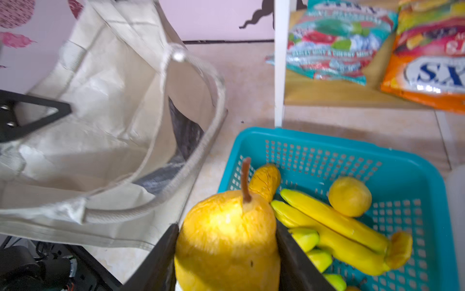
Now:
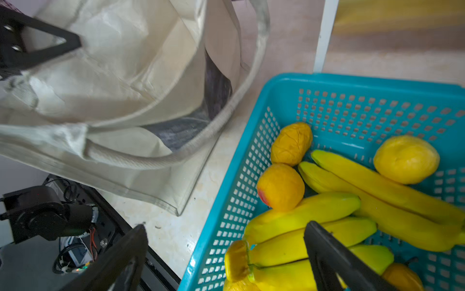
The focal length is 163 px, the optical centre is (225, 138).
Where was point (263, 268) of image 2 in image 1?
out of view
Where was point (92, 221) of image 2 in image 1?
[70, 275]
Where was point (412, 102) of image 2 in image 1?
[347, 154]
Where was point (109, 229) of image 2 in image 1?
[90, 282]
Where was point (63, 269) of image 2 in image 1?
out of view
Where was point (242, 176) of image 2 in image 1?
hidden
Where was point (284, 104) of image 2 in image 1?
[255, 150]
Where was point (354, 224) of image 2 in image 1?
[316, 257]
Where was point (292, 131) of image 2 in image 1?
[263, 174]
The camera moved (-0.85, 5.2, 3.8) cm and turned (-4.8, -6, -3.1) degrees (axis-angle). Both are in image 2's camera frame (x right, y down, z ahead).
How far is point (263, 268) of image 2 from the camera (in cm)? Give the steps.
Same point in image 1: out of view, so can't triangulate
Depth by eye ≈ 21.4 cm
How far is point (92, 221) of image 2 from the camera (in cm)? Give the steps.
Same point in image 1: (70, 275)
Lens distortion: small, but non-square pixels can throw off triangulation
Depth by eye ≈ 38.5 cm
